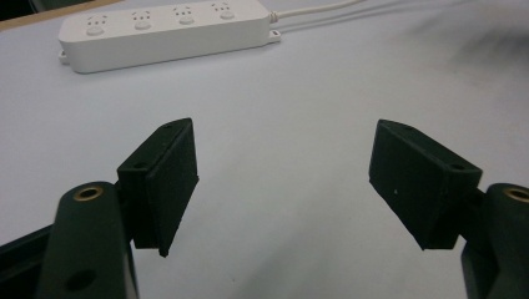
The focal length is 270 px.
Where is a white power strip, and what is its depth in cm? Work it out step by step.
Pixel: (112, 40)
Edge pixels: (62, 46), (269, 20)
Span in pixels = √((269 − 62)² + (46 − 20)²) = 209 px
Actual span ≈ 19.5 cm
Depth = focal length × actual span / span in pixels = 270 × 19.5 / 209 = 25.2 cm
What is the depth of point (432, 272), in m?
0.131
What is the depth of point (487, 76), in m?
0.261
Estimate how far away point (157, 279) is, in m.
0.127
